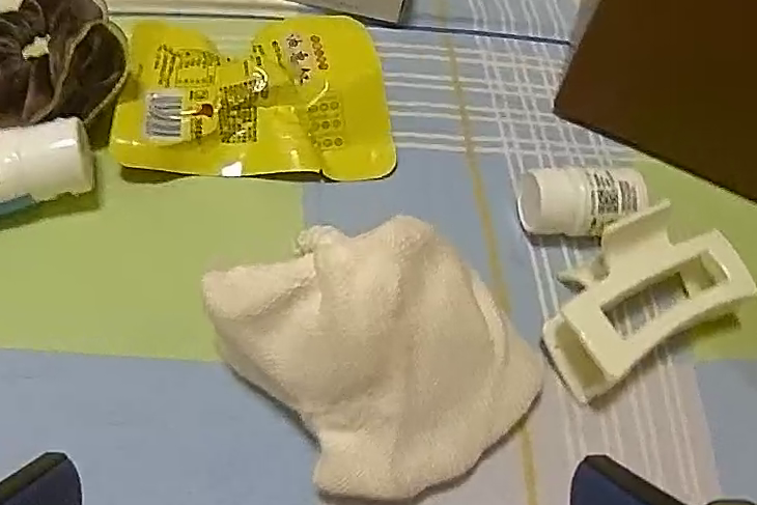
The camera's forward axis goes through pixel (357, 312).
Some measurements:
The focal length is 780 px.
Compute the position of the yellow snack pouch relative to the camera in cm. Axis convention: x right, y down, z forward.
(-0.9, -6.8, 29.9)
